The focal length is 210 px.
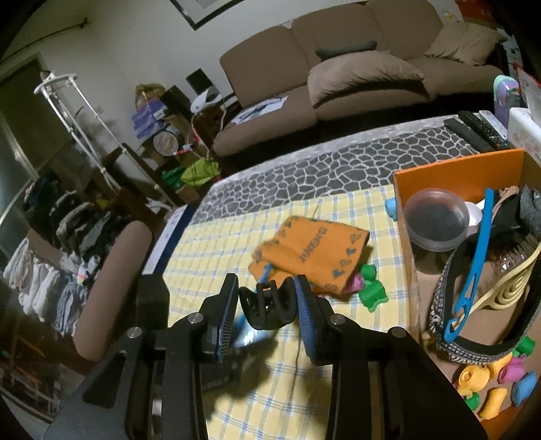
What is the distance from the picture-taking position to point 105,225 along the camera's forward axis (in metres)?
0.810

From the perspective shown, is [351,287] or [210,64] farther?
[210,64]

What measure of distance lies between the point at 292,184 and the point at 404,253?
0.293 meters

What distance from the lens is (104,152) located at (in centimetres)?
119.6

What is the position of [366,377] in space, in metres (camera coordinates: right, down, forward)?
(0.029, 0.044, 0.043)

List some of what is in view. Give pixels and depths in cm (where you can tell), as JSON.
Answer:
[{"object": "jar", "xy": [434, 220], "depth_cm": 17.1}, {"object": "brown sofa", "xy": [344, 28]}, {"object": "blue headband", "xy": [473, 264]}, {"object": "orange box", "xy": [456, 169]}]

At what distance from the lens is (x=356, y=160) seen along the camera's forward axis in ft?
1.305

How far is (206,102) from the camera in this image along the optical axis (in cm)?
108.0

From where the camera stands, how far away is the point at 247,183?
0.558 metres

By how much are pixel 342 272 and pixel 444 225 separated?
0.127 m

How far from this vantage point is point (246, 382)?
8.44 inches

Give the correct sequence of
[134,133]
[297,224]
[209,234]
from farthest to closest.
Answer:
[134,133] → [209,234] → [297,224]

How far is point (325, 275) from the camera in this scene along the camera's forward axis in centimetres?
20.9

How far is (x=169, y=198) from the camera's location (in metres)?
1.283

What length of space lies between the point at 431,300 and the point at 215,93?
1425mm

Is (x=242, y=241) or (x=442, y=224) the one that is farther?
(x=242, y=241)

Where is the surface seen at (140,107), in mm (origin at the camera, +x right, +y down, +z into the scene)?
(-1105, -1036, 1369)

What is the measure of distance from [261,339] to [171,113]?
5.819 ft
